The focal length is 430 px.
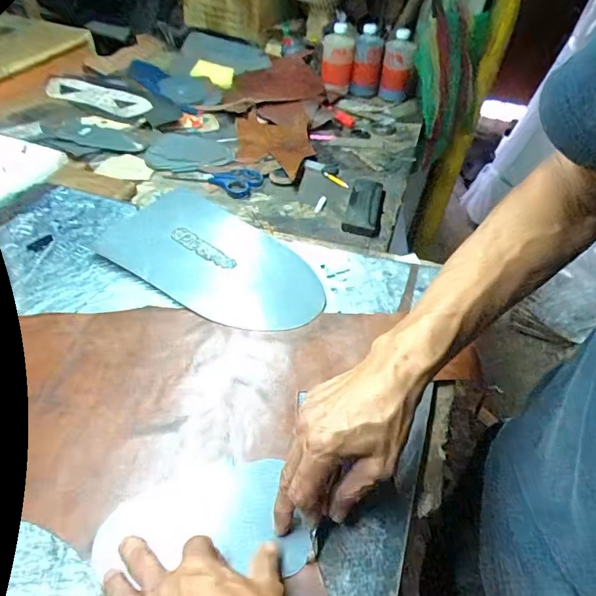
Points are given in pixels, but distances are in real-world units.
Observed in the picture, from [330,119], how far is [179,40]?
2.114ft

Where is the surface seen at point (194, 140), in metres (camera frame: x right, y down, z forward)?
(-0.209, -0.317, 0.876)

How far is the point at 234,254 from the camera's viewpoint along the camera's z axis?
573 mm

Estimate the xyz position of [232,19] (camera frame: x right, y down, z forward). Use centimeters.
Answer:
(-18.0, -76.3, 119.1)

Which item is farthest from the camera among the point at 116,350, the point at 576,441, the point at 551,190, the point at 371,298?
the point at 371,298

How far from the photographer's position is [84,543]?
347mm

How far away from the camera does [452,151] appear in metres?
1.350

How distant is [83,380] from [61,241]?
0.254m

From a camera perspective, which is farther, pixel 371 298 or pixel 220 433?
pixel 371 298

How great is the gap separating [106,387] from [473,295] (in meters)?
0.363

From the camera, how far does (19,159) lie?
0.746 m

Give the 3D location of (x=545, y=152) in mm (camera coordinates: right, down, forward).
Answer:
(1192, -698, 2092)

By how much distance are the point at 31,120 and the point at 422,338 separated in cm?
93.3

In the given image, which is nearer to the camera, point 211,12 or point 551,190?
point 551,190

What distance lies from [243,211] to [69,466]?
1.497 ft

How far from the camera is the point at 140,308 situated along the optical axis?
524 mm

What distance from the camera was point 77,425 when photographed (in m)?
0.418

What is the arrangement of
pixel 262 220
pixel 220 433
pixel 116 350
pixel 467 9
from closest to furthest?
pixel 220 433 → pixel 116 350 → pixel 262 220 → pixel 467 9

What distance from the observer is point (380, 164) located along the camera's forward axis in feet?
2.859

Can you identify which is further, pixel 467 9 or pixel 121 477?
pixel 467 9

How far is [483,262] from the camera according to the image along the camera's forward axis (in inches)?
13.68

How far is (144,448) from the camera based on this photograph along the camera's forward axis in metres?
0.399

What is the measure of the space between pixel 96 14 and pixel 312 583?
1.461 meters
